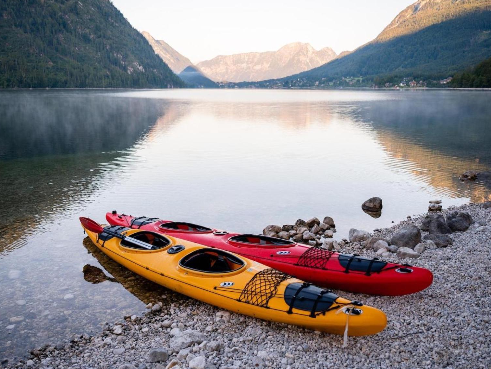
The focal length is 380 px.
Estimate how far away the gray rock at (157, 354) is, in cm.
642.2
